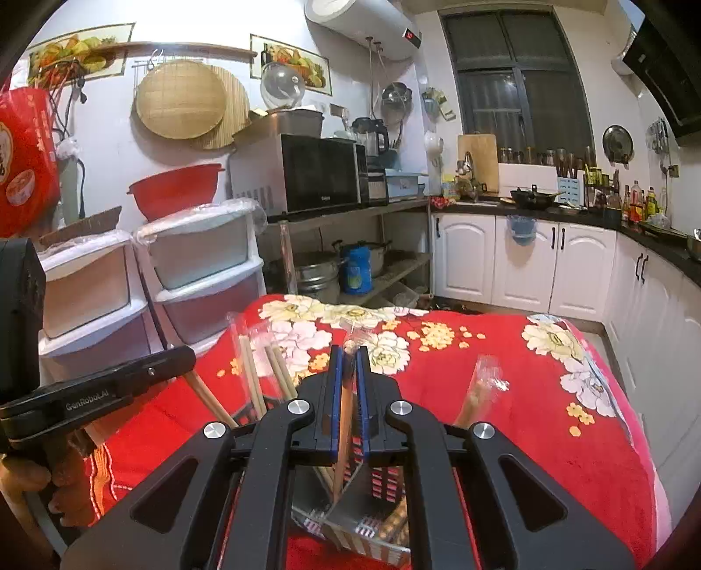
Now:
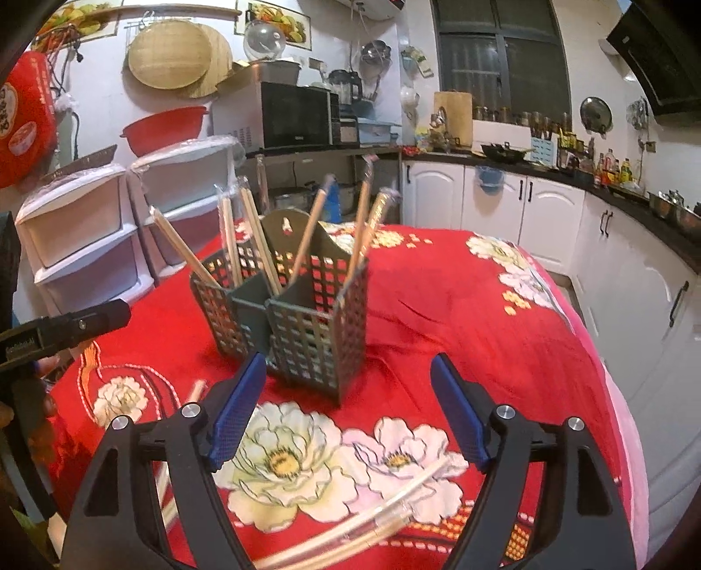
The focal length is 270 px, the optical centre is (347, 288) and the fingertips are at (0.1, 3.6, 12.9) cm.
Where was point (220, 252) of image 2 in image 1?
[246, 409]
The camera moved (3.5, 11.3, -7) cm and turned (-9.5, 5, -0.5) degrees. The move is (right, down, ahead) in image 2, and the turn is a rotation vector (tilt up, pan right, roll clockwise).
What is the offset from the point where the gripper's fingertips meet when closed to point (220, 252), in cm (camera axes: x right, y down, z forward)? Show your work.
In image 1: (246, 409)
Lens distortion: too large to triangulate
Depth by eye ~ 28.3 cm
Right of the camera ~ -14.6 cm
Down from the camera ~ -4.1 cm
Offset = (right, down, depth) - fingertips = (-14.6, -4.1, 28.3) - (0.1, 3.6, 12.9) = (-14.7, -7.7, 15.4) cm
Would the fingertips close on that exact spot? no
